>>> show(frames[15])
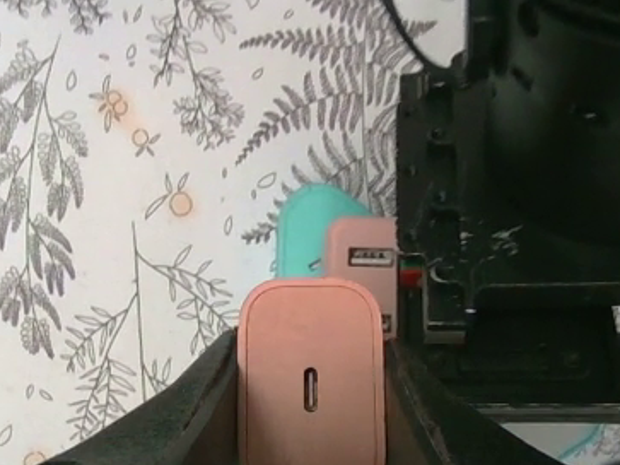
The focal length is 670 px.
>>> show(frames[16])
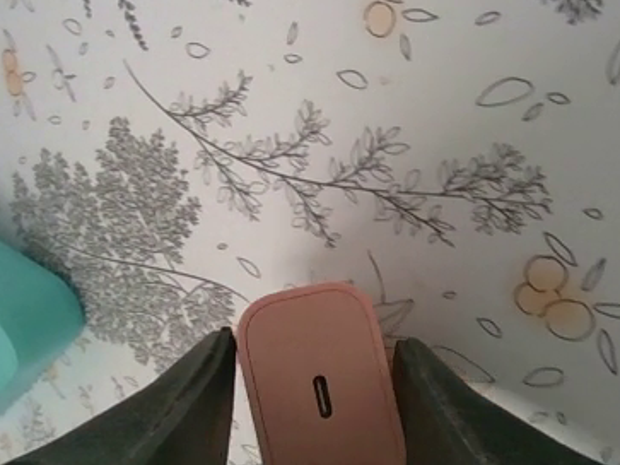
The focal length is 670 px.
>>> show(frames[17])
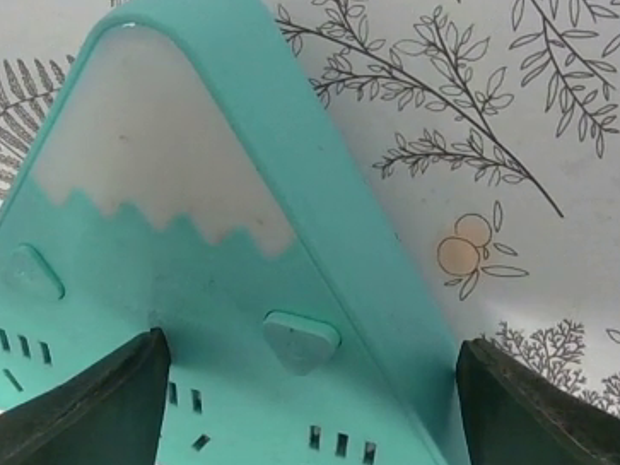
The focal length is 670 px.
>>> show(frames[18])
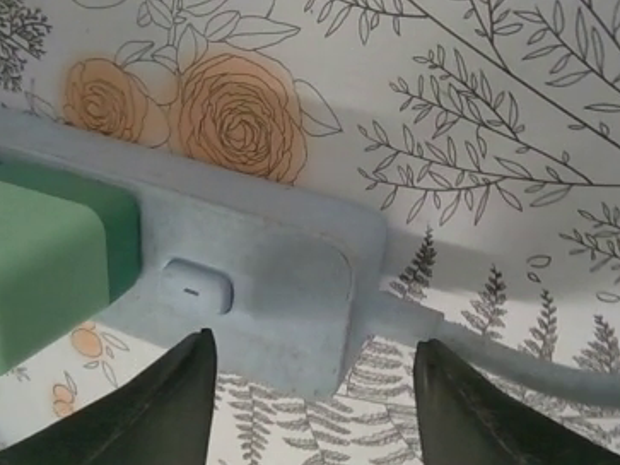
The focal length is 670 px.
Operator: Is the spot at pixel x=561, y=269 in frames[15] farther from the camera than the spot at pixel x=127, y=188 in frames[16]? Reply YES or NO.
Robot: NO
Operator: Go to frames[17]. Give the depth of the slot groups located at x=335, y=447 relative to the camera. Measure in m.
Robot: 0.142
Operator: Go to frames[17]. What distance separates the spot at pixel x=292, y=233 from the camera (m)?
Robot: 0.120
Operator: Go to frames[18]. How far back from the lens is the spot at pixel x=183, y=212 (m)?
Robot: 0.154
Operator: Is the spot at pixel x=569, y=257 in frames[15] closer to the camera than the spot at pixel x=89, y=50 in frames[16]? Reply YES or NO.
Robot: YES
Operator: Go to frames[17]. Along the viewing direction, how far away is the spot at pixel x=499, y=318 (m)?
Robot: 0.162
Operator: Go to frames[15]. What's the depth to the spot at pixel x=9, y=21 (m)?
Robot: 0.240
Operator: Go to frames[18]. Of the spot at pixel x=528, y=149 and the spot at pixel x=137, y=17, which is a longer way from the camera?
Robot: spot at pixel x=137, y=17
